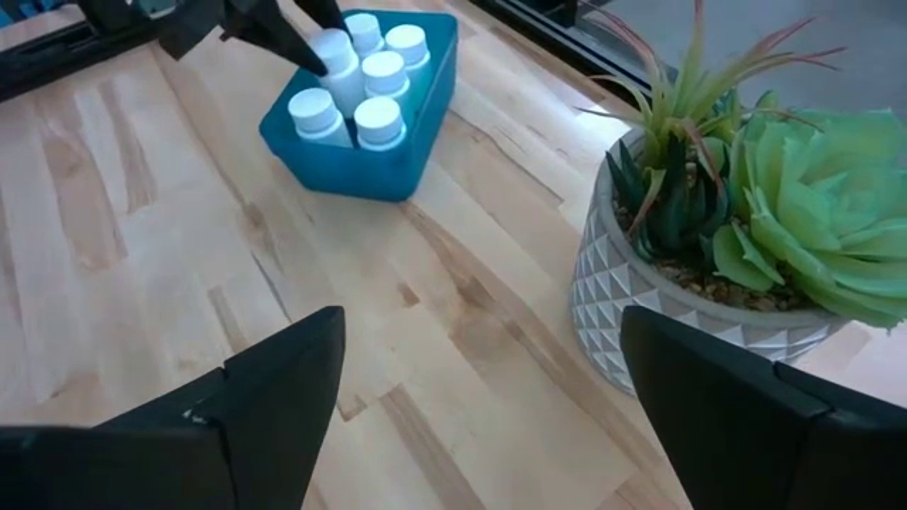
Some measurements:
Input: Suppose the image is rotated so its right edge becomes the top edge. Would the bottle at column 379, row 119 be below or above the spiky green plant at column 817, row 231? Answer in JSON.
Output: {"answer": "below"}
Input: Going straight to the spiky green plant from the bottle at column 379, row 119, does the wrist move toward the image's right or left side? Answer in JSON.
Output: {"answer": "right"}
Input: With only the camera's flash as light, would the bottle at column 379, row 119 receive more flash light than the spiky green plant? Answer in JSON.
Output: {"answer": "no"}
Input: With depth measured from the camera, does `depth(the spiky green plant) > depth(the bottle at column 379, row 119)` hold? Answer in JSON.
Output: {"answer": "no"}
